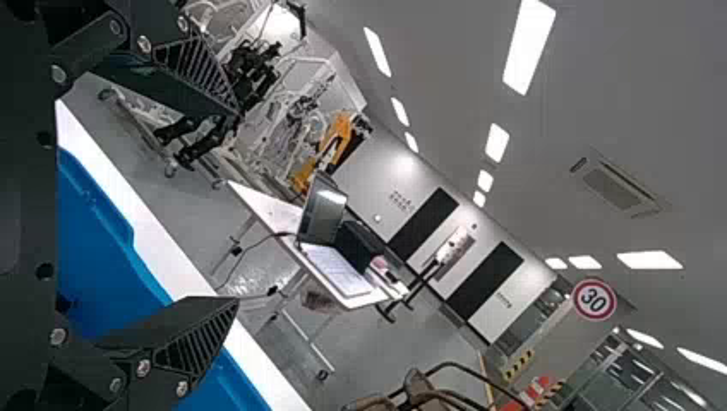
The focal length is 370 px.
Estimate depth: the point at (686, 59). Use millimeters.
2134 mm
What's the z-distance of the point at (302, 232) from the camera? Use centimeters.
119.5 cm
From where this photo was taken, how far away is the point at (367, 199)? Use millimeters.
8223 mm
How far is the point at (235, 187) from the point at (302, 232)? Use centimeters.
28.7 cm
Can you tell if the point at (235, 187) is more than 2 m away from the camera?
no
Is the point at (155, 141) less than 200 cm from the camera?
no
